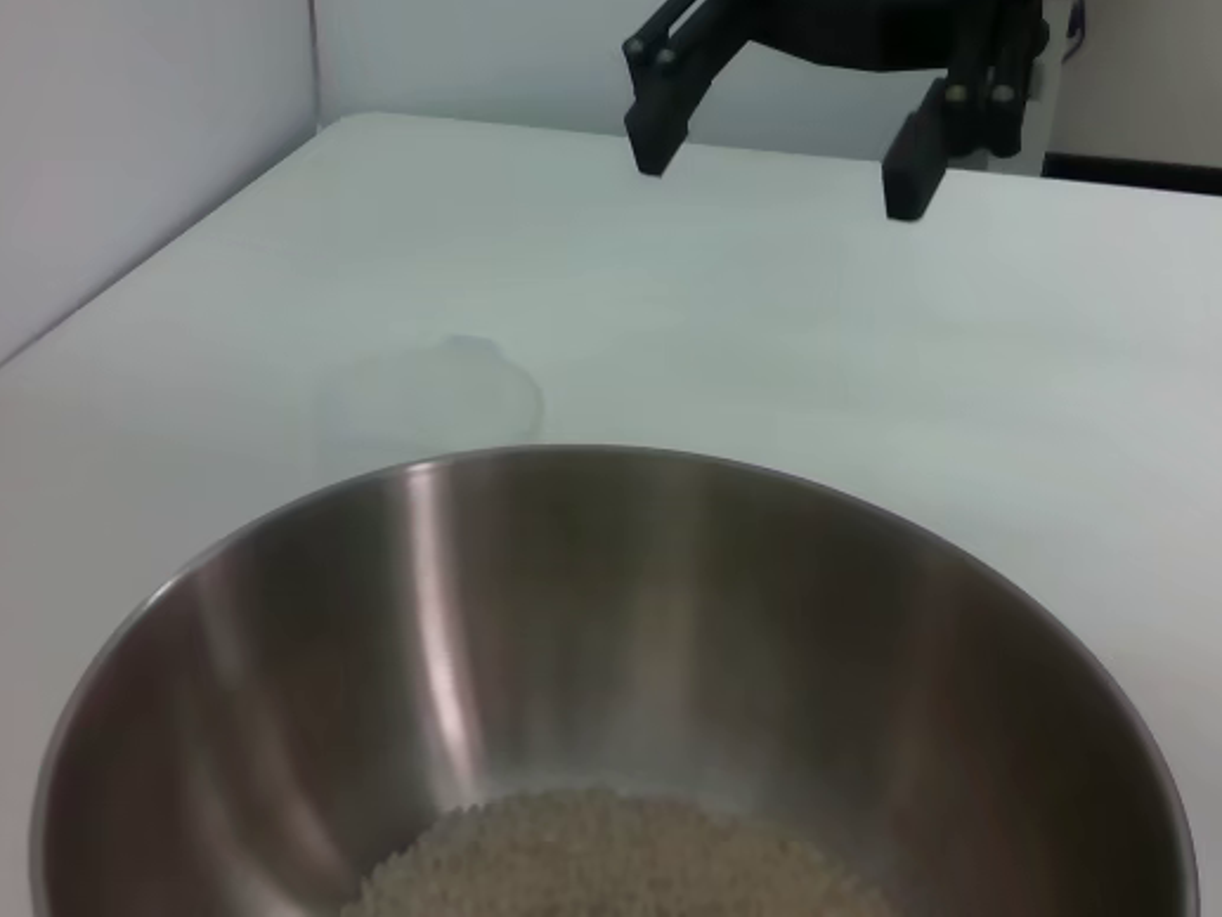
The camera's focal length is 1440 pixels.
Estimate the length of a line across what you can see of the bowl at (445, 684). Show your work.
Real span ≈ 21.8 cm
Edges: (79, 681), (1114, 681)
Span in pixels = 1114 - 79 = 1035 px
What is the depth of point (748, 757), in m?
0.38
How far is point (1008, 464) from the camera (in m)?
0.54
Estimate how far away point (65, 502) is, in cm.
52.9
